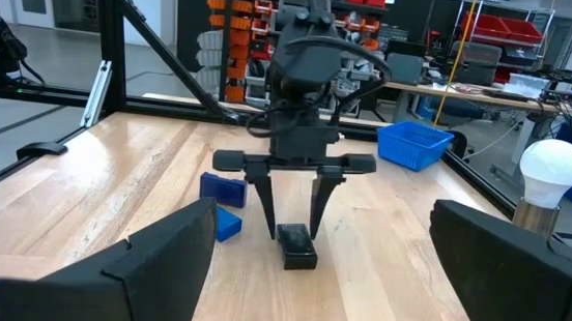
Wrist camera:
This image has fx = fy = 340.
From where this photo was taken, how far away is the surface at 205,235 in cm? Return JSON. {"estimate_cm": 9.5}
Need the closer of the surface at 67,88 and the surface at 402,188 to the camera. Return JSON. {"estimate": "surface at 402,188"}
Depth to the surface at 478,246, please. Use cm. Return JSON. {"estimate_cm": 8.1}
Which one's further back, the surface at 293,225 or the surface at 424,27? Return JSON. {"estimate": "surface at 424,27"}
